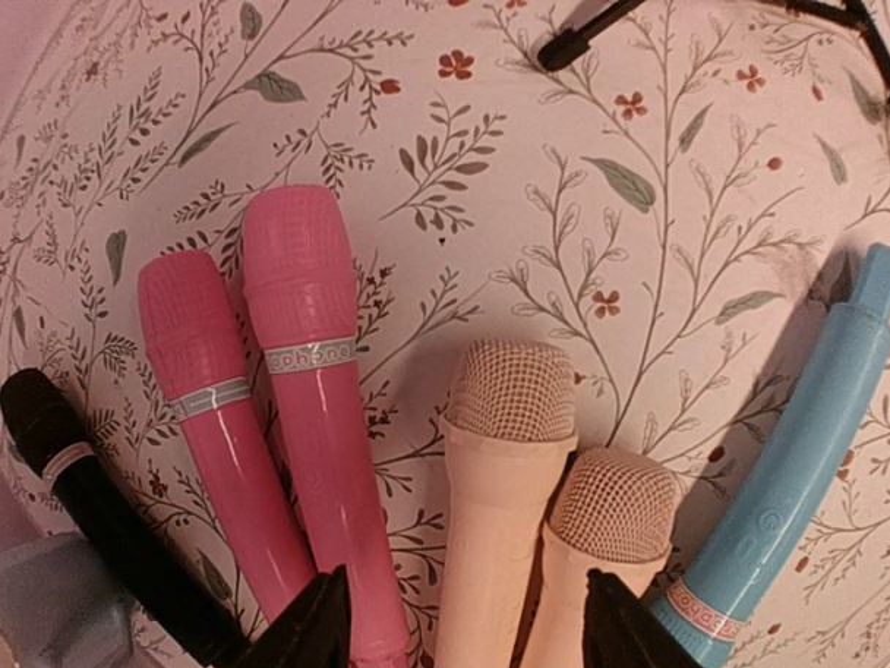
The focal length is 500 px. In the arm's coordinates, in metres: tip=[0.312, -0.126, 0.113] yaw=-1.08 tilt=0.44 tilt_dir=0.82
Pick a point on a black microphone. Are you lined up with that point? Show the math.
Black microphone: at (47, 428)
Going straight down, the gripper lands at: (495, 495)
Offset right in the image: about -0.246 m
Offset up in the image: about 0.002 m
Image right, in the arm's axes = (cos(yaw), sin(yaw)) = (cos(-1.08), sin(-1.08)) = (0.471, -0.882)
Image up, in the arm's axes = (-sin(yaw), cos(yaw)) = (0.882, 0.471)
Move = offset right * image right + offset up * image up = -0.246 * (0.471, -0.882) + 0.002 * (0.882, 0.471) = (-0.114, 0.218) m
New position = tip + move = (0.312, -0.126) + (-0.114, 0.218) = (0.198, 0.092) m
Distance to move = sqrt((-0.114)^2 + 0.218^2) = 0.246 m
Lined up (within 0.02 m)? 0.246 >= 0.02, so no
